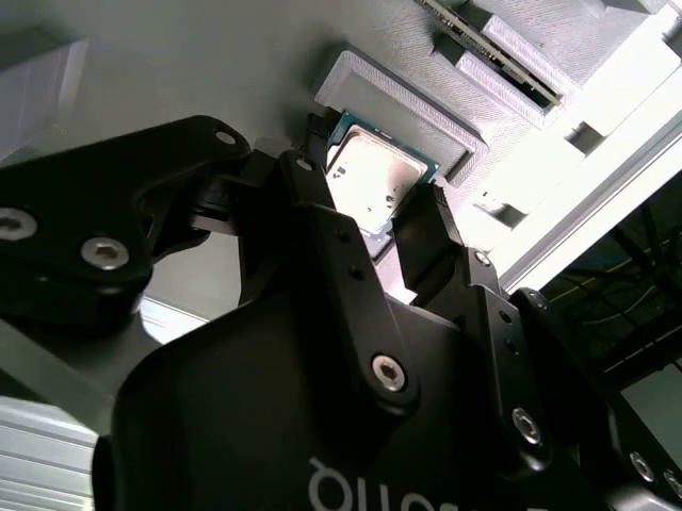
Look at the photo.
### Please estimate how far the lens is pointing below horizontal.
About 52°

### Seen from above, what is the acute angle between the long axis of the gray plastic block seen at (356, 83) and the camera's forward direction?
About 54°

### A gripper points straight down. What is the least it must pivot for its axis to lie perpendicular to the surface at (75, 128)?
About 0°

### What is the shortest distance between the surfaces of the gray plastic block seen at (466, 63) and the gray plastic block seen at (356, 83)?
About 1.1cm

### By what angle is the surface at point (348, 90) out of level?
About 3°

